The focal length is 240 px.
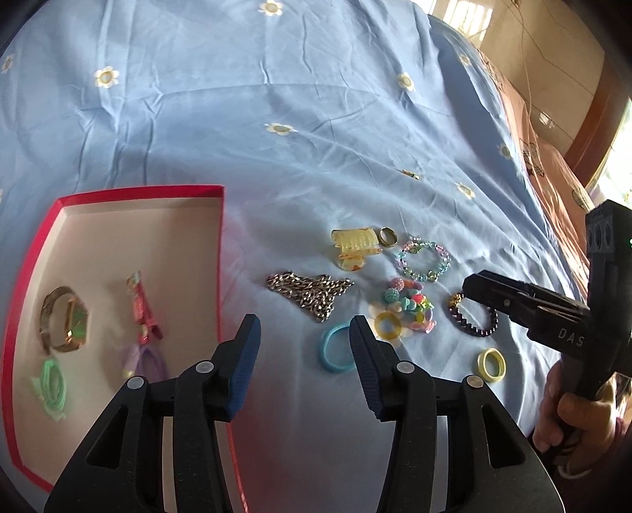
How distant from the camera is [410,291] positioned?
0.685 feet

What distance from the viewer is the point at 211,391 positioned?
0.07m

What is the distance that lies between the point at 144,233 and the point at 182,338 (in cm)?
11.2

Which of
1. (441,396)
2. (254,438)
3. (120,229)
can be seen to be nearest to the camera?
(441,396)

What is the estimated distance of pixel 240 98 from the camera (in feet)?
1.09

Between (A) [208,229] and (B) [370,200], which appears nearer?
(A) [208,229]

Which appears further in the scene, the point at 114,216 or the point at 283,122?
the point at 283,122

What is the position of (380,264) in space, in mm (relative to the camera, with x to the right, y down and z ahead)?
(72, 5, 226)

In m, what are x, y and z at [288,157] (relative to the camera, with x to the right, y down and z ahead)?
(-0.021, -0.130, 0.288)

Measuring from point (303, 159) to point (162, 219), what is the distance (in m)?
0.18

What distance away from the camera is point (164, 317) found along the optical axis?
15.9 cm

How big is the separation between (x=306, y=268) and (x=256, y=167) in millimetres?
135

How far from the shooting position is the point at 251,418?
130 millimetres

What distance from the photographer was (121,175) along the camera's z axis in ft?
0.80

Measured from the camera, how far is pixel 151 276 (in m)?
0.17

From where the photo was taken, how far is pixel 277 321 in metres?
0.18

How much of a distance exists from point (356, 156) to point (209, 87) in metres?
0.27

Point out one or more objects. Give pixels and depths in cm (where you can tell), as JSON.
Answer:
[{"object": "pastel bead bracelet", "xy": [425, 262]}, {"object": "pink hair clip", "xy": [142, 311], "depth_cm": 14.5}, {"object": "gold watch", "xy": [63, 320]}, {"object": "dark bead bracelet", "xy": [474, 320]}, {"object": "yellow ring", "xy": [491, 364]}, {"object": "brown blanket", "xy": [553, 166]}]
